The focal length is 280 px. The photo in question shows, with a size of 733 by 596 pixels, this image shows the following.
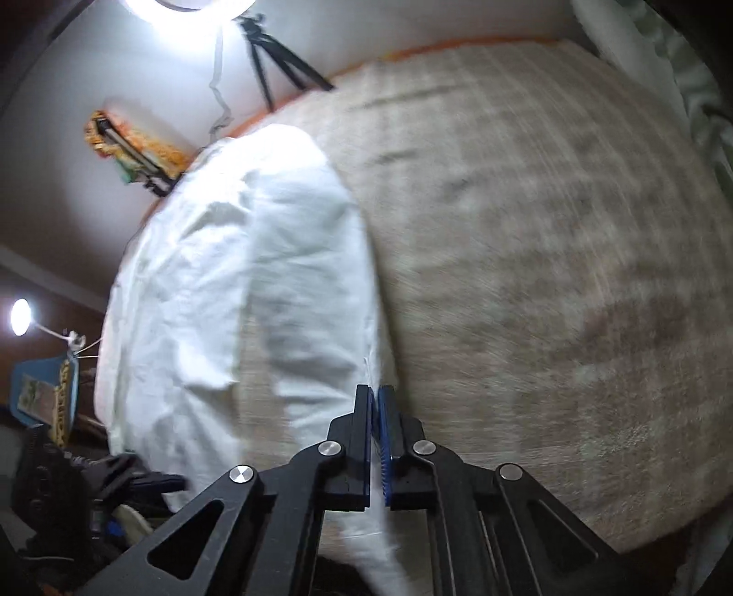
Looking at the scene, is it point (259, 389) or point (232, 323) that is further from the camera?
point (232, 323)

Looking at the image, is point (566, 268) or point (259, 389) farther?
point (259, 389)

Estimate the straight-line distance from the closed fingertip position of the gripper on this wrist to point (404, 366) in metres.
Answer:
0.040

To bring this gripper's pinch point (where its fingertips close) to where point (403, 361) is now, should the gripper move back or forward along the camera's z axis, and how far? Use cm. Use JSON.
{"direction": "forward", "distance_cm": 3.5}

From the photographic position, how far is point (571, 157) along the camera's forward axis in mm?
153

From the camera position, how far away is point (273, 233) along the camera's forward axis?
211mm

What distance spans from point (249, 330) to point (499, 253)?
19.5 centimetres

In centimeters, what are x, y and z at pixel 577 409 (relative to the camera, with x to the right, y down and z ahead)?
(11.2, 4.9, 11.6)

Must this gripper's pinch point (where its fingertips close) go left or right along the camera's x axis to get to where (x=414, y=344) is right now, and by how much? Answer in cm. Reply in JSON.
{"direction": "right", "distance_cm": 2.6}

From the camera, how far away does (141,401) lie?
0.276 meters

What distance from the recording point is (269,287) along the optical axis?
8.02 inches

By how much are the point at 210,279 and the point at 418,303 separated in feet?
0.730

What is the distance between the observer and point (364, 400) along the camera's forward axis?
4.26 inches

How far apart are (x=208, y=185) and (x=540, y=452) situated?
502 mm

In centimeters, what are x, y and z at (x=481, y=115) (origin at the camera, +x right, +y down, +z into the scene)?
(10.4, -18.9, 19.9)

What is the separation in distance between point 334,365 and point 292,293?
0.062 meters

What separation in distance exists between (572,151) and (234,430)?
354mm

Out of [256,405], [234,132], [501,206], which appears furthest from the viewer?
[234,132]

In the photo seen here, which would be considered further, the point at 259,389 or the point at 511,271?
the point at 259,389

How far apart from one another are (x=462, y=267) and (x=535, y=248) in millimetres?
49

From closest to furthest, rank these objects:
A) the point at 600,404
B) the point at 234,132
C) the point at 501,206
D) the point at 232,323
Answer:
1. the point at 600,404
2. the point at 501,206
3. the point at 232,323
4. the point at 234,132

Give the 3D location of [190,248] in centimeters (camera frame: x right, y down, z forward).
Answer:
(-23.4, -9.1, 31.0)

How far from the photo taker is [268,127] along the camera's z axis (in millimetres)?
360

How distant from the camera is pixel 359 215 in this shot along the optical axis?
7.81 inches

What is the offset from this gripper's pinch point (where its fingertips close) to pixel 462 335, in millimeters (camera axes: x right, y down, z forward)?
(52, -27, 26)

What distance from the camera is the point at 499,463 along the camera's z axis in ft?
0.410

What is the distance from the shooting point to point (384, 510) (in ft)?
0.435
